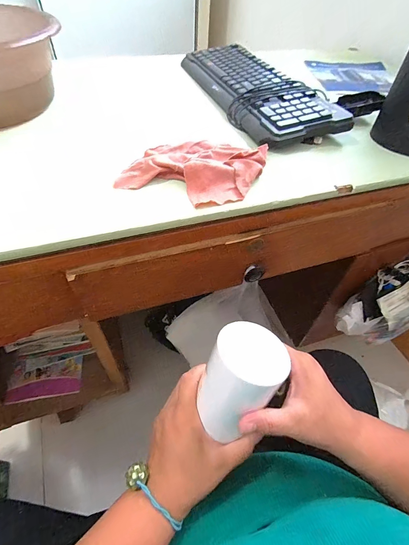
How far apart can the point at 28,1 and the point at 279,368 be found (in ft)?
5.783

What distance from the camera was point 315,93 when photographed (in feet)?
1.678

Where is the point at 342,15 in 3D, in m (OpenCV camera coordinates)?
(0.532, -0.993, 1.116)

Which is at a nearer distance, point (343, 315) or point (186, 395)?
point (186, 395)

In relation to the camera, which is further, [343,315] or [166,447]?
[343,315]

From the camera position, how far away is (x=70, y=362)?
0.827 m

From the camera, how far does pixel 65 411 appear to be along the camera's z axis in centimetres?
90.3

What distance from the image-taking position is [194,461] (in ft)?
0.944

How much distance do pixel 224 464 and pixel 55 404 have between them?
77.9 cm

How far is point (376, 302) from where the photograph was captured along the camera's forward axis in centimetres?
66.8

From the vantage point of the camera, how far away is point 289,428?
269 mm

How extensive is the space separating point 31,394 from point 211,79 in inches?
35.30

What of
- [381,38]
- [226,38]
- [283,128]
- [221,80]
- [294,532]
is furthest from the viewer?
[226,38]

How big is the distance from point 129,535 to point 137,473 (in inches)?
1.90

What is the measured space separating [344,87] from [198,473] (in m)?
0.793

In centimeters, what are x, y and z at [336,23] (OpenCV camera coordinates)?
(52.6, -99.2, 115.2)

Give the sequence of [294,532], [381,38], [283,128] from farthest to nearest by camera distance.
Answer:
[381,38] → [283,128] → [294,532]

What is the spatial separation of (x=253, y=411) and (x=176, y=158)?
0.325m

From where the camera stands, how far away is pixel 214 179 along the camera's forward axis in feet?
1.238

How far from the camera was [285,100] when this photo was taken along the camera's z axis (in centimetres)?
49.9

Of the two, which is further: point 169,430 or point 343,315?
point 343,315

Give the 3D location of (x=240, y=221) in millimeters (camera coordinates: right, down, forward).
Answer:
(52, -72, 413)

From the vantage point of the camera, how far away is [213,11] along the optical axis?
1493 mm
